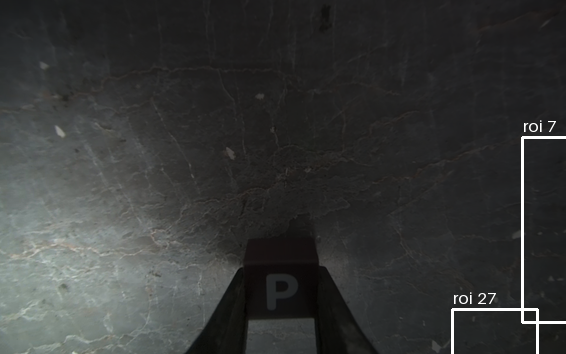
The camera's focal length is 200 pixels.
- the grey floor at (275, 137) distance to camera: 9 centimetres
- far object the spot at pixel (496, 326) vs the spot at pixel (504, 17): the spot at pixel (496, 326)
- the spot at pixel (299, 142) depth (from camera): 9 centimetres
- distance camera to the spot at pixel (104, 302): 10 centimetres
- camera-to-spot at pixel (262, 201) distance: 9 centimetres
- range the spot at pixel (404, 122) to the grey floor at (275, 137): 6 centimetres
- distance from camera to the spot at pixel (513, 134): 9 centimetres
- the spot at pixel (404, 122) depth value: 9 centimetres
